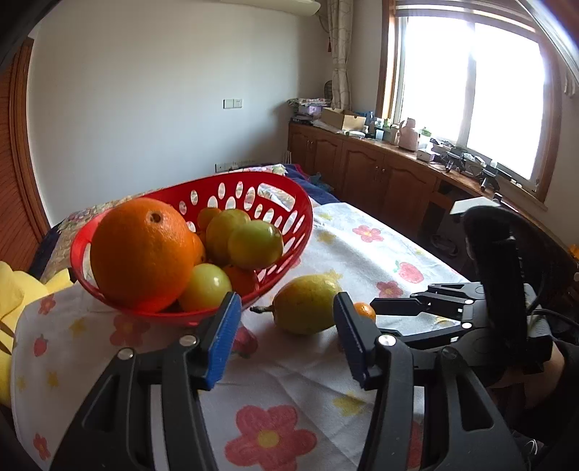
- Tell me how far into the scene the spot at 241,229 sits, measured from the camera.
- 20.3 cm
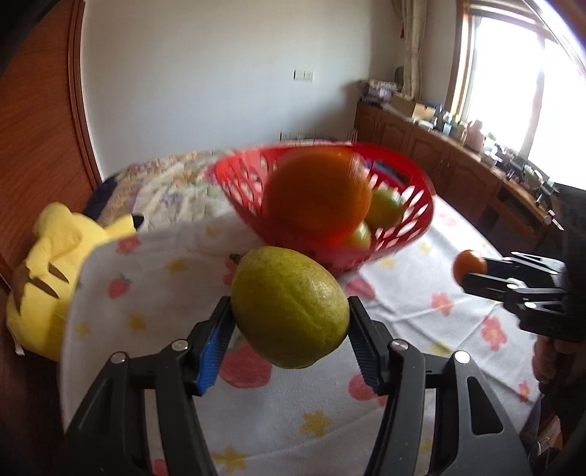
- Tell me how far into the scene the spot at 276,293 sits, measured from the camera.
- 9.0 cm
